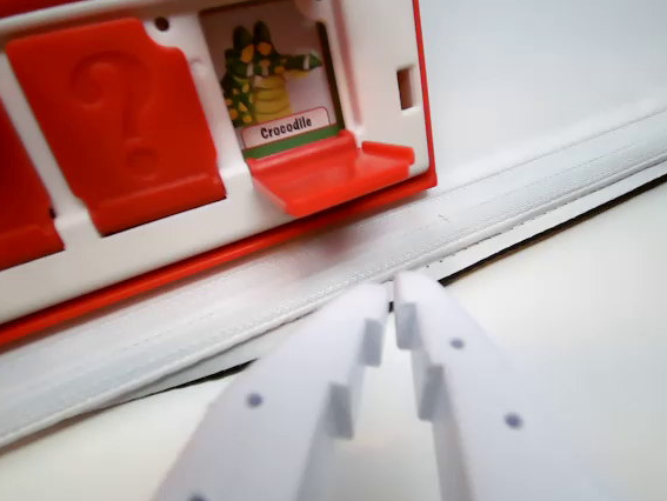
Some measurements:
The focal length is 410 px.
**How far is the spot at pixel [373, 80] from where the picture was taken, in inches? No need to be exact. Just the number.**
4

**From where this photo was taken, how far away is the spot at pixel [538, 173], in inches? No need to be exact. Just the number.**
5

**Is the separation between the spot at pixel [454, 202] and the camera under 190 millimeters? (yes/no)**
yes

